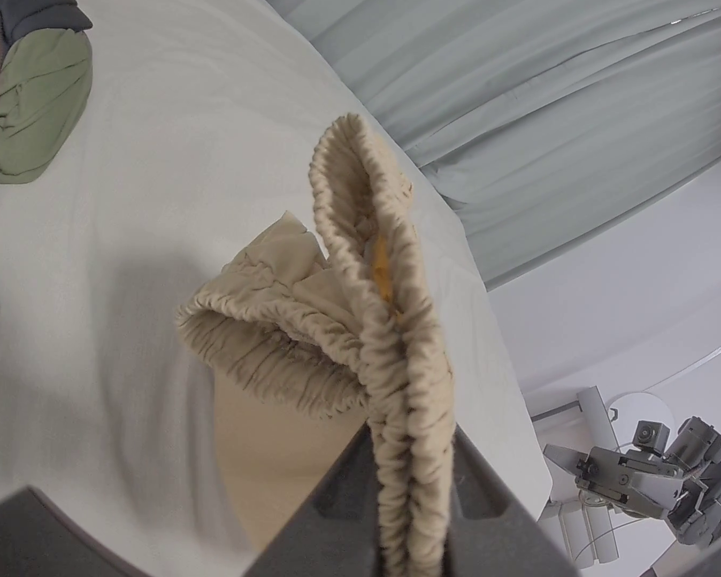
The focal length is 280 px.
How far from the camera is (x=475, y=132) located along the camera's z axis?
3.523 feet

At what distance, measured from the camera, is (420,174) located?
46.99 inches

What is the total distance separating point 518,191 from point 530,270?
83.4cm

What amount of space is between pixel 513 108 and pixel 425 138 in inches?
16.84

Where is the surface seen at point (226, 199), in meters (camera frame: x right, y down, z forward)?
(-0.144, -0.092, 0.276)

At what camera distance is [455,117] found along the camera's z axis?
1.061m

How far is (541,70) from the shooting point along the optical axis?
2.679 ft

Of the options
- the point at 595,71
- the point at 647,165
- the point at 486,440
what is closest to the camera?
the point at 486,440

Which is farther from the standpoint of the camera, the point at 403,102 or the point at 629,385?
the point at 629,385

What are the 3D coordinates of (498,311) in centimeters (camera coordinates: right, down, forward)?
(109.3, 19.5, 203.5)

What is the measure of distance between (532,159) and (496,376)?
3.736 feet

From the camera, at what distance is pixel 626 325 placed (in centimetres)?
146.9

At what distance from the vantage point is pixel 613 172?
1.176 meters

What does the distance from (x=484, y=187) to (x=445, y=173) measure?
251mm

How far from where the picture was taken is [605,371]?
5.355 ft

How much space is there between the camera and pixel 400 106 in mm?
1048

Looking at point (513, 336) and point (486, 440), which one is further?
point (513, 336)

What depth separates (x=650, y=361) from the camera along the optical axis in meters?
1.426

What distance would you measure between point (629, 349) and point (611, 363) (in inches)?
7.33

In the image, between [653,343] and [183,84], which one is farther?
[653,343]

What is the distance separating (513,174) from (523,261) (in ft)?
2.768

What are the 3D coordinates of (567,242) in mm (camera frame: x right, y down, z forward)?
(1519, -330, 1684)

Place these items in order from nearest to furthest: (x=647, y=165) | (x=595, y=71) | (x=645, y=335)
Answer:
1. (x=595, y=71)
2. (x=647, y=165)
3. (x=645, y=335)
